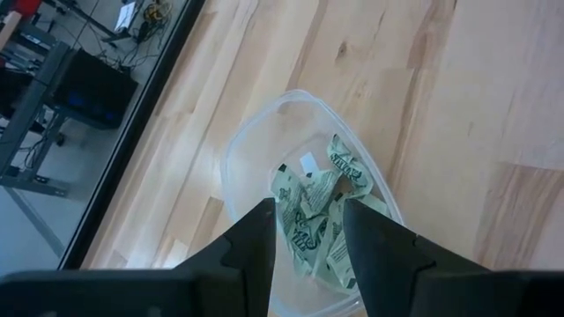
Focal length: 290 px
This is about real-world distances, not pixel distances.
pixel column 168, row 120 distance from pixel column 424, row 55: 30.3cm.
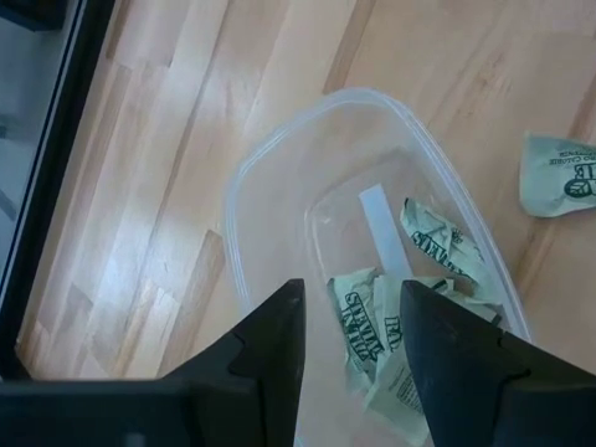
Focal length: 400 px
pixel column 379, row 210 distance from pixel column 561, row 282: 7.8cm.
